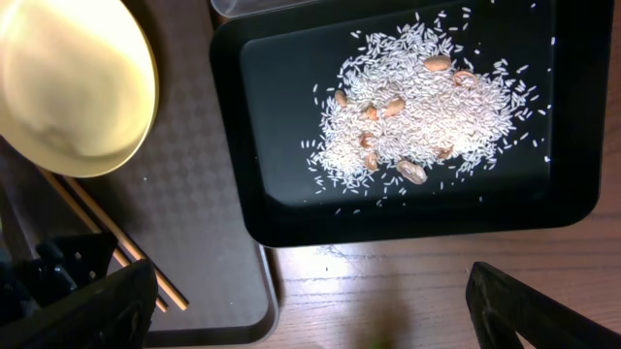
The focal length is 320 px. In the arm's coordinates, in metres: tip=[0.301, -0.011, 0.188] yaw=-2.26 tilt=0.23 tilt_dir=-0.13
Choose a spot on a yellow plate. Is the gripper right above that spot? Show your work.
Yellow plate: at (79, 76)
Where the gripper would land: (336, 162)
Error right in the picture ≈ -0.246 m
Error up in the picture ≈ 0.076 m
Picture right, in the arm's axes = (cos(yaw), sin(yaw)) = (cos(-2.26), sin(-2.26)) = (-0.636, -0.772)
Picture up, in the arm's axes = (-sin(yaw), cos(yaw)) = (0.772, -0.636)
Move = error right · picture right + error up · picture up = -0.246 · (-0.636, -0.772) + 0.076 · (0.772, -0.636) = (0.215, 0.142) m
New position = tip + move = (0.301, -0.011) + (0.215, 0.142) = (0.516, 0.131) m
Distance to move = √(0.215² + 0.142²) = 0.258 m
Lined up (within 0.02 m)? 0.258 ≥ 0.02, so no
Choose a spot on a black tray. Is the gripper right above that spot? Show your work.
Black tray: at (281, 49)
Where the gripper would land: (336, 162)
Error right in the picture ≈ -0.048 m
Error up in the picture ≈ 0.096 m
Picture right, in the arm's axes = (cos(yaw), sin(yaw)) = (cos(-2.26), sin(-2.26)) = (-0.636, -0.772)
Picture up, in the arm's axes = (-sin(yaw), cos(yaw)) = (0.772, -0.636)
Move = error right · picture right + error up · picture up = -0.048 · (-0.636, -0.772) + 0.096 · (0.772, -0.636) = (0.105, -0.024) m
New position = tip + move = (0.301, -0.011) + (0.105, -0.024) = (0.406, -0.035) m
Distance to move = √(0.105² + (-0.024)²) = 0.108 m
Lined up (within 0.02 m)? 0.108 ≥ 0.02, so no
